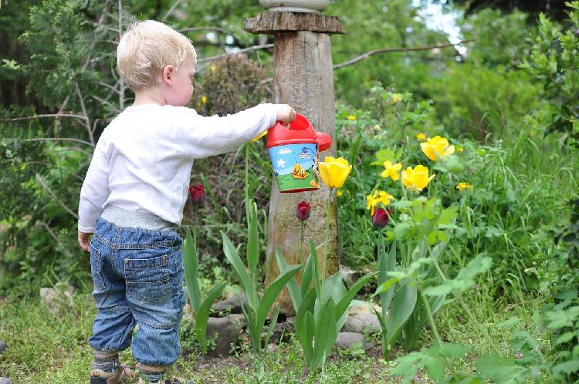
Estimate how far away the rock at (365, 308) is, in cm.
351.2
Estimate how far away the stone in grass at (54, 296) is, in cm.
386.9
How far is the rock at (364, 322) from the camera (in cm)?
340.2
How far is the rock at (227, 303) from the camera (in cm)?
345.5
